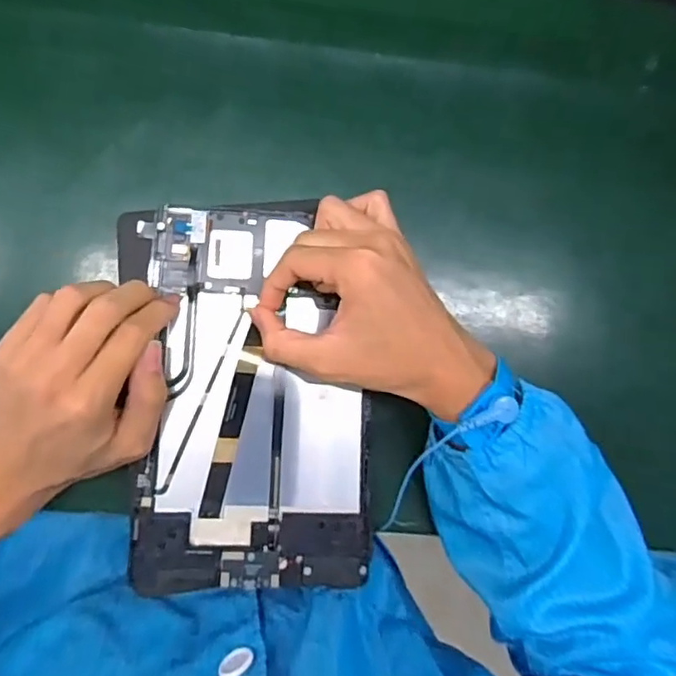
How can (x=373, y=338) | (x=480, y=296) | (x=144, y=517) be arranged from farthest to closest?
(x=480, y=296) → (x=144, y=517) → (x=373, y=338)

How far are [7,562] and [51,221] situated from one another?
0.294 metres

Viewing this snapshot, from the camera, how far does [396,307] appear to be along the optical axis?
331 mm

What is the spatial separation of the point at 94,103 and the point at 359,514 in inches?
13.66

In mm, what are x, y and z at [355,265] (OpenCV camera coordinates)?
(9, -44, 318)

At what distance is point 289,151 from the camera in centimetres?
40.6

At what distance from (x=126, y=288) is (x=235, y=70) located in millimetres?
193

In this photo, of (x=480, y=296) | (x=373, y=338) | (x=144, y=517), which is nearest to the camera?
(x=373, y=338)

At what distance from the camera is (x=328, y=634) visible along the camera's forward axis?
361 millimetres

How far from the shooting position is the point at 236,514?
38.1 centimetres

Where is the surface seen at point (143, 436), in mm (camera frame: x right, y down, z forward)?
(-119, 56, 346)

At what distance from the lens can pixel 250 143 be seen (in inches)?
15.89

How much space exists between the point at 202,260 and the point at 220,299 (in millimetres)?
29

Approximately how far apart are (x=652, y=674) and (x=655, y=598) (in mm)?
38

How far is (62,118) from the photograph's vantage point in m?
0.380

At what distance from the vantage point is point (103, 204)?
1.291 feet

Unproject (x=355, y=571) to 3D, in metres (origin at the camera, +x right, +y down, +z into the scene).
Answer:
(0.008, 0.142, 0.393)

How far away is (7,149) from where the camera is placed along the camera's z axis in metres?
0.374

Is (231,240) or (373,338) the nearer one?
(373,338)

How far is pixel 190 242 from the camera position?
1.210 feet

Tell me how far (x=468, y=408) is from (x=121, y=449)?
20.7 centimetres

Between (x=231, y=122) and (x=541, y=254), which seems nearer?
(x=231, y=122)

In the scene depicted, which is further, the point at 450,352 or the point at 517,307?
the point at 517,307
